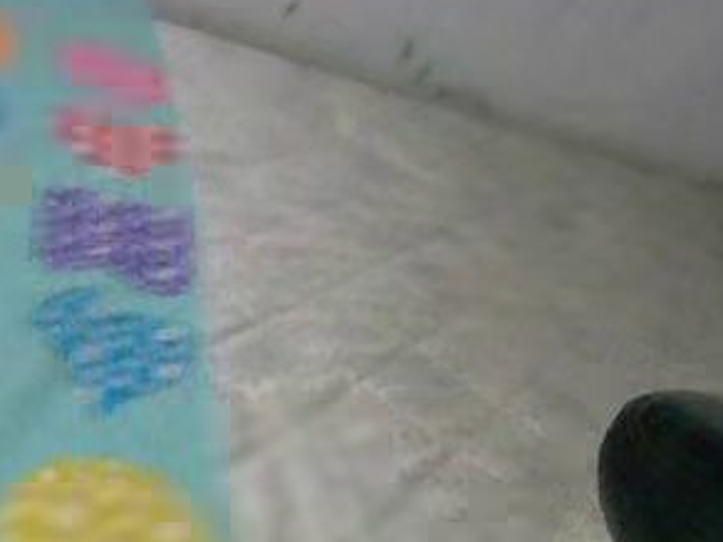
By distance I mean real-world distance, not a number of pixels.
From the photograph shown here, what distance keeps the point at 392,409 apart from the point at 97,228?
0.293 meters

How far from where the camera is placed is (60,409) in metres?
0.644

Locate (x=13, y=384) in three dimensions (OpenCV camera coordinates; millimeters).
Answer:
(-230, 75, 644)

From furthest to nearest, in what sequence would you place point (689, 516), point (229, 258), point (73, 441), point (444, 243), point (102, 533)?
point (444, 243) > point (229, 258) > point (73, 441) > point (102, 533) > point (689, 516)

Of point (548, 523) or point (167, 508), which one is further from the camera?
point (548, 523)

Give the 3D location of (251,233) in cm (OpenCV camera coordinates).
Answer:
(-10.5, -3.5, 96.5)

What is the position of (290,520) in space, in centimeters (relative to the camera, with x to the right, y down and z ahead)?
(-4.6, 16.6, 65.8)

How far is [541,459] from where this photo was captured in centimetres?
85.1

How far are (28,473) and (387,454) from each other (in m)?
0.287

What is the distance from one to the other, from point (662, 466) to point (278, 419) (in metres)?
0.661

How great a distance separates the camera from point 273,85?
1.329 metres

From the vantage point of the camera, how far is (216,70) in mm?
1284

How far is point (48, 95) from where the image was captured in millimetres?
1018

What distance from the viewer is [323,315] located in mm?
898

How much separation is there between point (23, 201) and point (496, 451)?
0.446 meters

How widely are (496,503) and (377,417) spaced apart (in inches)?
4.42

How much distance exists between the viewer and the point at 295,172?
1.133 metres

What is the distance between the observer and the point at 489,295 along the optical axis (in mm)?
1073

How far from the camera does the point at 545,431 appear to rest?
0.889 meters

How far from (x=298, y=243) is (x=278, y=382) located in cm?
23.6

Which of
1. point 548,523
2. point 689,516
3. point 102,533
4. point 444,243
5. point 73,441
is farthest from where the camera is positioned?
point 444,243

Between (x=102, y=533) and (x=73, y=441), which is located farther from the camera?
(x=73, y=441)
